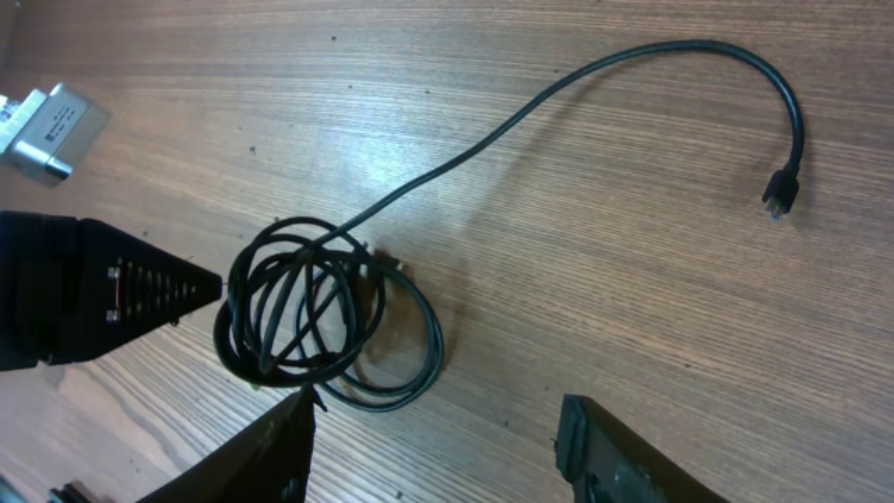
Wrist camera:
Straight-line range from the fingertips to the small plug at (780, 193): 25.1 cm.
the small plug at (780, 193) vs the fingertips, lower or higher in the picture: Higher.
